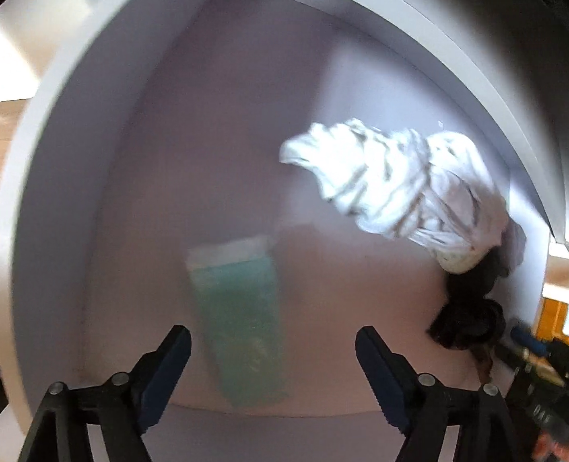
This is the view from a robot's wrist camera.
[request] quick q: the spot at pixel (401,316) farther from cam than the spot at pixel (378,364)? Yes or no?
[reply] Yes.
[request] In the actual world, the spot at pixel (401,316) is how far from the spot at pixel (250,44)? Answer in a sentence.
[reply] Taking depth into account, the spot at pixel (401,316) and the spot at pixel (250,44) are 238 millimeters apart.
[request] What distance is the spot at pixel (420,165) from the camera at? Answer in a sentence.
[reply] The distance from the camera to the spot at pixel (420,165) is 118 millimeters.
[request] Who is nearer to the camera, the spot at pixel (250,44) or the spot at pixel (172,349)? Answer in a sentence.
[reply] Between the spot at pixel (250,44) and the spot at pixel (172,349), the one more in the foreground is the spot at pixel (172,349).
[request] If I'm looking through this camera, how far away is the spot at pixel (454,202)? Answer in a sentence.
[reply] The spot at pixel (454,202) sits 123 millimeters from the camera.
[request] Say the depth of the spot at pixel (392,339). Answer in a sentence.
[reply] Seen from the camera, the spot at pixel (392,339) lies at a depth of 175 millimeters.
